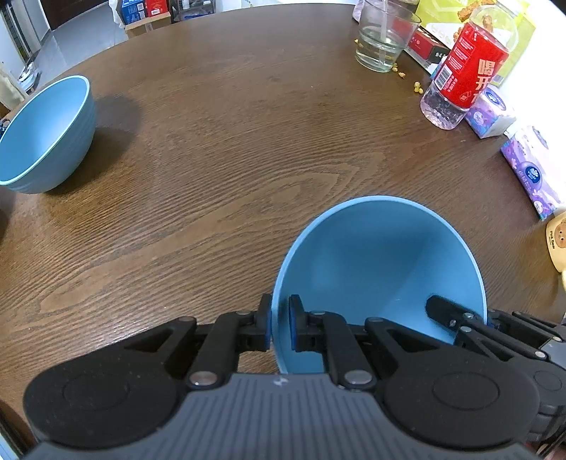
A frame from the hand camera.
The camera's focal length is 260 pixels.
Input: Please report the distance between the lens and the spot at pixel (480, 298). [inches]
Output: About 5.3 in
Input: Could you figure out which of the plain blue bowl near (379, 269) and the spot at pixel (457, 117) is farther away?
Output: The spot at pixel (457, 117)
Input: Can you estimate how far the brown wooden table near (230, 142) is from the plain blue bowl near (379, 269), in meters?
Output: About 0.184 m
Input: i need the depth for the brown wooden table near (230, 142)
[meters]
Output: About 0.252 m
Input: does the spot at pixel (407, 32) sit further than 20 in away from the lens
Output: No
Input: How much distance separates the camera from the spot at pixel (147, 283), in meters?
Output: About 0.197 m
